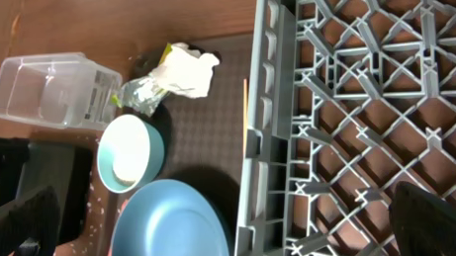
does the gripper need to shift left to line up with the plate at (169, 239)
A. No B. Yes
B
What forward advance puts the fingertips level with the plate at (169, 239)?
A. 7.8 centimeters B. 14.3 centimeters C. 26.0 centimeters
C
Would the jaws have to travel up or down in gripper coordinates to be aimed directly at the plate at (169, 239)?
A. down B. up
A
